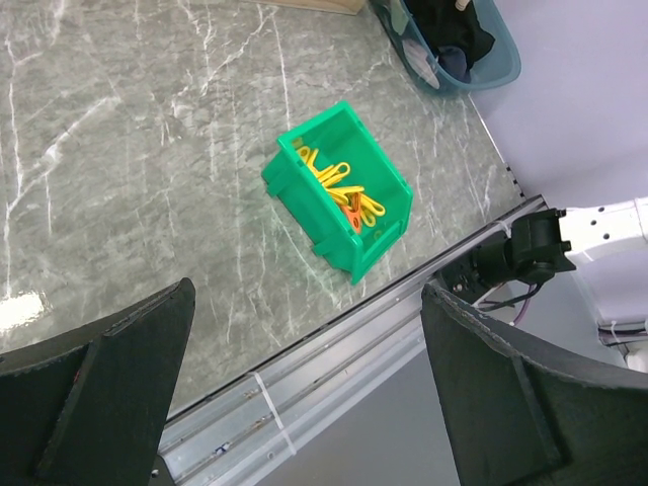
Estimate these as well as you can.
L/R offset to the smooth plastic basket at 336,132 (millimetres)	right: 19
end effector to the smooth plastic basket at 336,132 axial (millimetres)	338
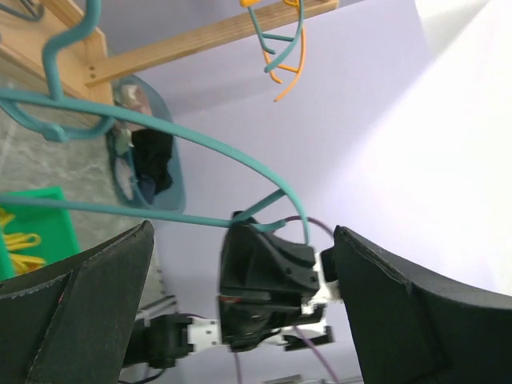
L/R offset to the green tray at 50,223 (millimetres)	left: 290
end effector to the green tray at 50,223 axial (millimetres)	166
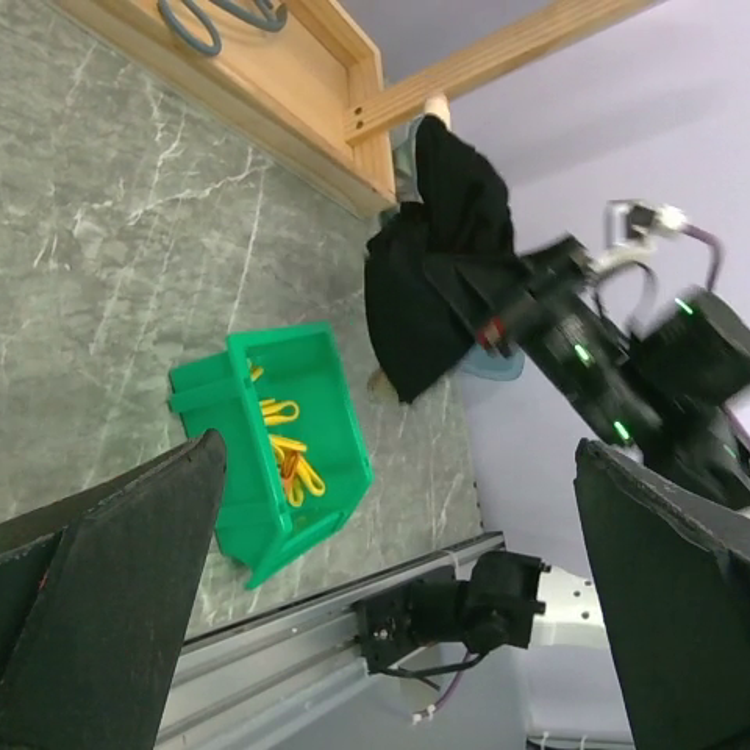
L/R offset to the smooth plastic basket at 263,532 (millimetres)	left: 109
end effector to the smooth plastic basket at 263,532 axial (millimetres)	109
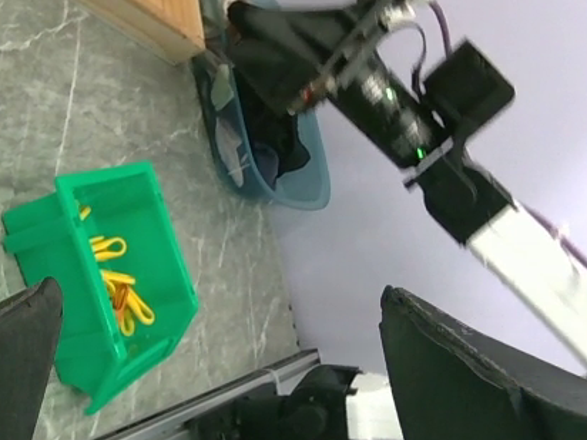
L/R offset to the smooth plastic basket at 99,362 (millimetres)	left: 103
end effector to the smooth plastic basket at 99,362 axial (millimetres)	108
